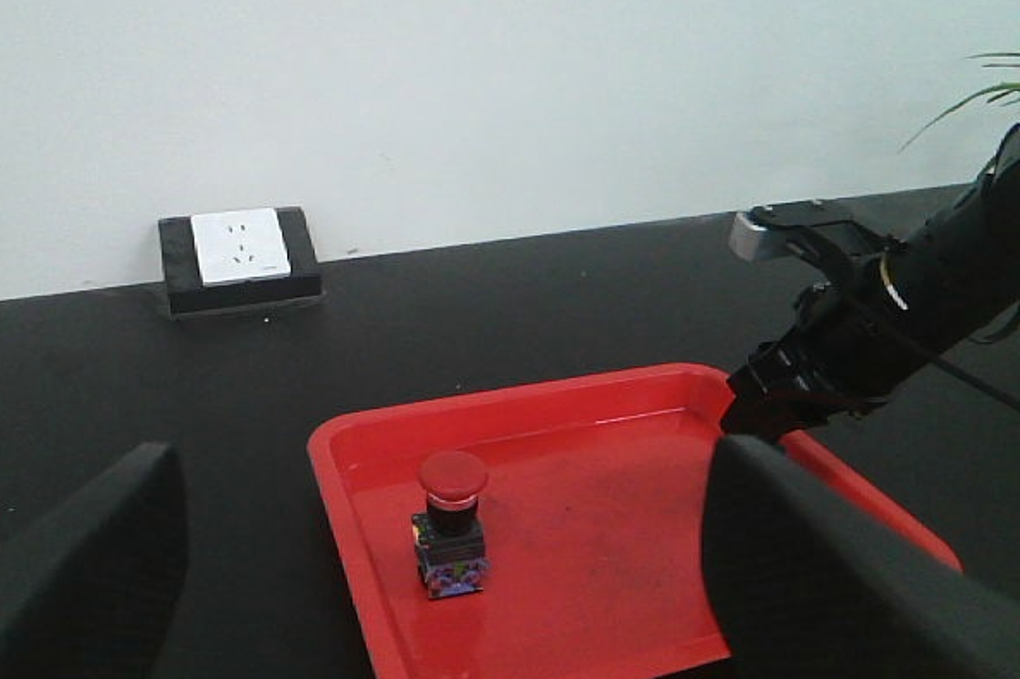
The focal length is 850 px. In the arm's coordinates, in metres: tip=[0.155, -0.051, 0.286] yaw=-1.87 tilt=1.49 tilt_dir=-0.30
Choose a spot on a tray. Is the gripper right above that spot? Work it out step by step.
Tray: pixel (590, 605)
Going straight down, the gripper lands: below the picture
Gap right in the picture ≈ 0.093 m
Gap up in the picture ≈ 0.254 m
Picture right, in the arm's axes = (cos(yaw), sin(yaw)) = (cos(-1.87), sin(-1.87)) = (-0.295, -0.956)
Picture up, in the arm's axes = (-sin(yaw), cos(yaw)) = (0.956, -0.295)
Move = gap right × picture right + gap up × picture up = 0.093 × (-0.295, -0.956) + 0.254 × (0.956, -0.295) = (0.215, -0.164) m
New position = tip + move = (0.155, -0.051) + (0.215, -0.164) = (0.370, -0.215) m
Length of the move = √(0.215² + (-0.164)²) = 0.270 m
Lined up (within 0.02 m)? 0.270 ≥ 0.02, so no
